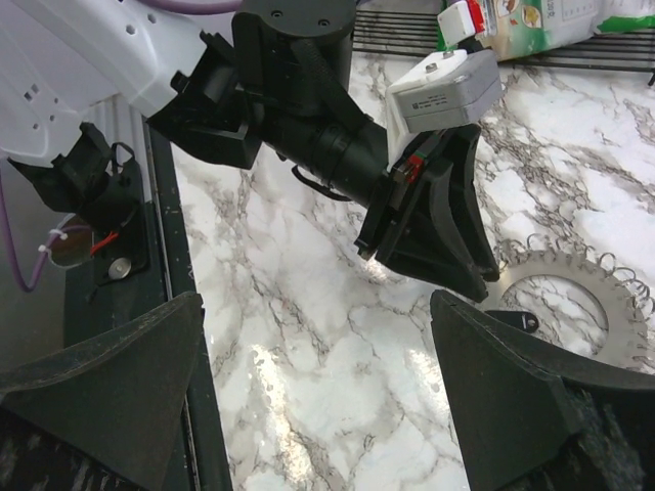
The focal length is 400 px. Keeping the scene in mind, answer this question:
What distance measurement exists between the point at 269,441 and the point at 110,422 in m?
0.301

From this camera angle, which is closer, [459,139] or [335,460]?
[459,139]

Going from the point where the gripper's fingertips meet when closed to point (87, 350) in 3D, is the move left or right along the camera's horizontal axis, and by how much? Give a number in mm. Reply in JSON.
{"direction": "left", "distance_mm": 49}

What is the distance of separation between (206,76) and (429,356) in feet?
0.956

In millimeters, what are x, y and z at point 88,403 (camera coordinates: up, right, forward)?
(-31, -48, 78)

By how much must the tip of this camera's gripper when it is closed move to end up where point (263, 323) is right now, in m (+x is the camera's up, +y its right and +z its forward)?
(-0.059, -0.063, 0.266)

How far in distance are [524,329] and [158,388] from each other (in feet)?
1.064

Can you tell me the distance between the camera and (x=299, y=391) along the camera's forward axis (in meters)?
0.372

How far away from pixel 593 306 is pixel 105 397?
390mm

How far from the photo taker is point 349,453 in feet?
1.104

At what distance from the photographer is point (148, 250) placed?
0.494 metres

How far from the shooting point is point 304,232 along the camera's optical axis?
1.515 ft

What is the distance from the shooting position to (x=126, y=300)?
465mm

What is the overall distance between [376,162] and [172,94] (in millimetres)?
142

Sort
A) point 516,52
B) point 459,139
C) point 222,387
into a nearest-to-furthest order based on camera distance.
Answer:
1. point 459,139
2. point 222,387
3. point 516,52

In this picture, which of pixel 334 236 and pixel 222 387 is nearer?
pixel 222 387

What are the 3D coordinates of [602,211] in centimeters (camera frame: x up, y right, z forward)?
(3.6, 27.1, 39.6)

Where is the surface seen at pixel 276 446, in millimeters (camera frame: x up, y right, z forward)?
(-175, -47, 352)

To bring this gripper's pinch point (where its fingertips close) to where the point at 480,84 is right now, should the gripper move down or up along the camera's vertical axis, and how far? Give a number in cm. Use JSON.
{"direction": "up", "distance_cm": 9.9}

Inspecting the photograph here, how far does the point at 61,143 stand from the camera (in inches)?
15.55

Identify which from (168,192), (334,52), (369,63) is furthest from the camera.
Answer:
(369,63)

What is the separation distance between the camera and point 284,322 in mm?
410

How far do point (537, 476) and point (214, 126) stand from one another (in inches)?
10.70

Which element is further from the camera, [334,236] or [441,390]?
[334,236]

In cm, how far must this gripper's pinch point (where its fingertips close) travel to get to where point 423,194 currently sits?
12.6

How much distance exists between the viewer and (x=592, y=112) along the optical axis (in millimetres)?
461

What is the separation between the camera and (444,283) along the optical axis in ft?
0.987
